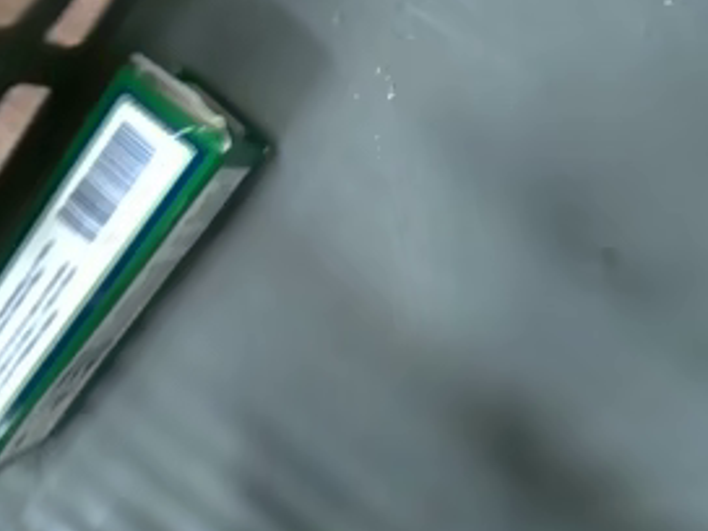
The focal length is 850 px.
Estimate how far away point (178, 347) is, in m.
0.202
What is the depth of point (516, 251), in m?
0.191
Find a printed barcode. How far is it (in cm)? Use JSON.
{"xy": [92, 204], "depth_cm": 16.2}
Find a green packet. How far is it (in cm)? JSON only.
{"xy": [162, 157], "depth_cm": 16.0}
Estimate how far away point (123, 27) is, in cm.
18.4
